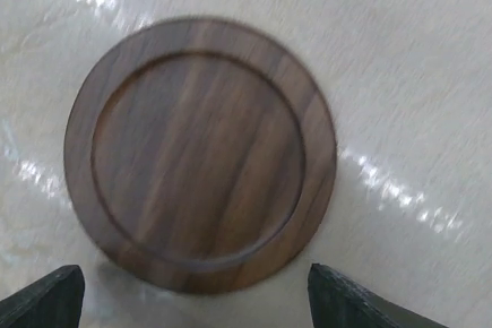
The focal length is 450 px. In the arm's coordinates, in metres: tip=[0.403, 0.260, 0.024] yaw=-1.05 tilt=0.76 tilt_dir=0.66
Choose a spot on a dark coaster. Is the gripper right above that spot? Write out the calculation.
Dark coaster: at (203, 153)
Where the gripper would land: (196, 272)
Offset right in the picture ≈ 0.002 m
Offset up in the picture ≈ 0.042 m
Picture right, in the arm's axes = (cos(yaw), sin(yaw)) = (cos(-1.05), sin(-1.05)) = (0.498, -0.867)
Picture up, in the arm's axes = (-sin(yaw), cos(yaw)) = (0.867, 0.498)
Move = offset right * picture right + offset up * picture up = 0.002 * (0.498, -0.867) + 0.042 * (0.867, 0.498) = (0.037, 0.019) m
Goal = tip + move = (0.403, 0.260) + (0.037, 0.019) = (0.440, 0.279) m
Distance to move = sqrt(0.037^2 + 0.019^2) = 0.042 m
Lined up (within 0.02 m)? 0.042 >= 0.02, so no
